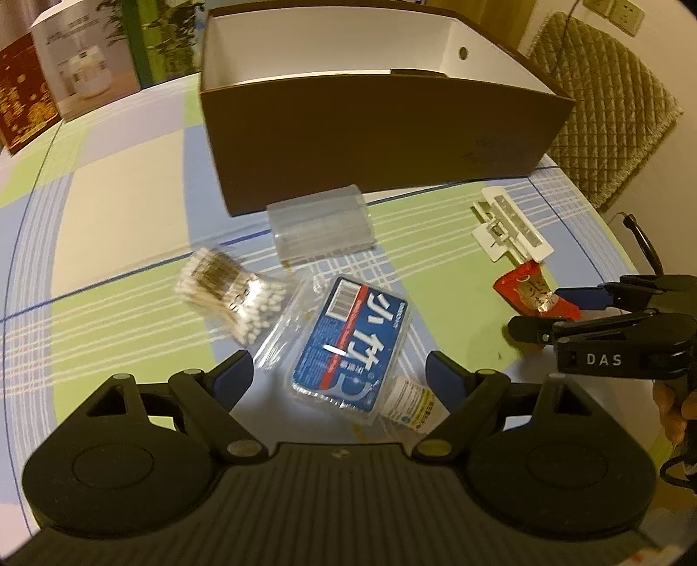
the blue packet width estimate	2.0 inches
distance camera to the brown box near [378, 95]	7.4 inches
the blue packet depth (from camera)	7.2 inches
